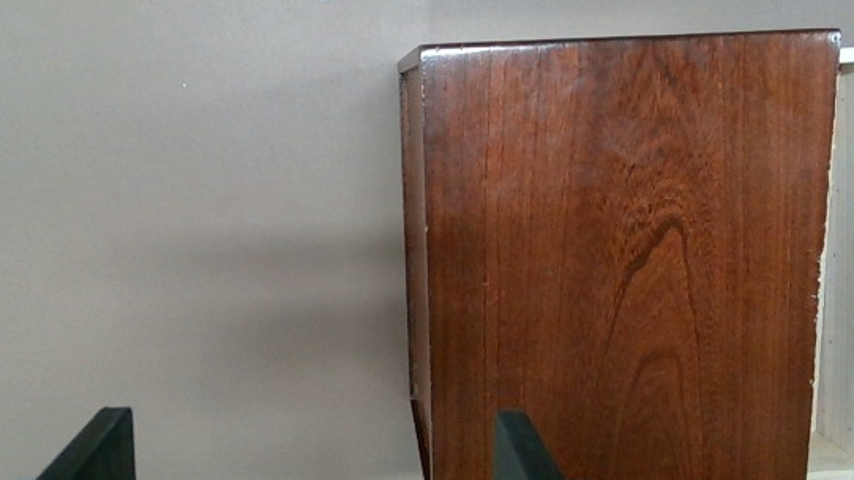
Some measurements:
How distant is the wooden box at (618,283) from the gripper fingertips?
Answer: 29.1 cm.
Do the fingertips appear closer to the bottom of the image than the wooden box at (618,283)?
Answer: Yes.
